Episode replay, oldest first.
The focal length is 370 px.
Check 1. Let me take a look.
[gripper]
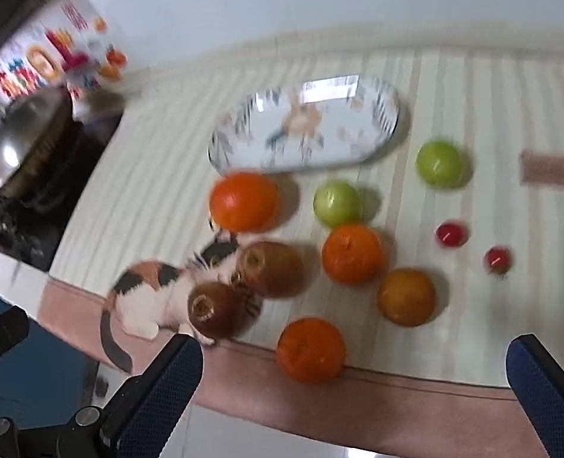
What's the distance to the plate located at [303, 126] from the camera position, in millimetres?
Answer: 495
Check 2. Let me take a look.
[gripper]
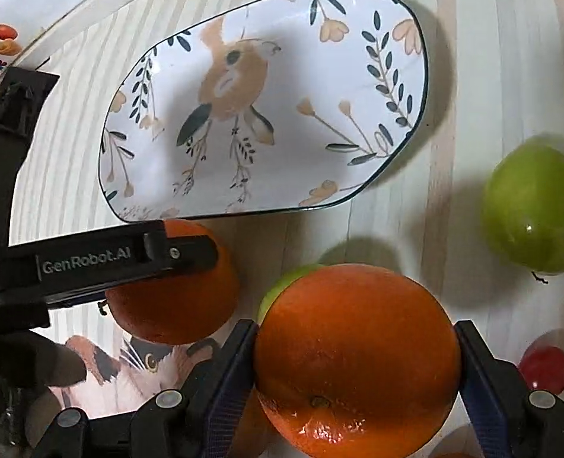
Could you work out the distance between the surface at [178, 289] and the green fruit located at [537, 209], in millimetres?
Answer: 172
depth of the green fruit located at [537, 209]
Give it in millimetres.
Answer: 120
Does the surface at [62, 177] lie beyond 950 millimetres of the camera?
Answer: No.
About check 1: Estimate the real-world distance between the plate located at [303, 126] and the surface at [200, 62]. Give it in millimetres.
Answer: 333
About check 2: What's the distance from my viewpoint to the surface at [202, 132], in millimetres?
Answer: 264
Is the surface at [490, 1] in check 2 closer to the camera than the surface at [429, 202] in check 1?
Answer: Yes.
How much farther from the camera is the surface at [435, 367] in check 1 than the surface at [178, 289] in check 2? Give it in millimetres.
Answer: 102
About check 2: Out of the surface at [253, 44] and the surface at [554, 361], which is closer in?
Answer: surface at [554, 361]
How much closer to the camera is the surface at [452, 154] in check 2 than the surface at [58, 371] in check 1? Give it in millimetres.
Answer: 1091
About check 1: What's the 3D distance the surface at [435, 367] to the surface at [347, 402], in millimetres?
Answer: 86
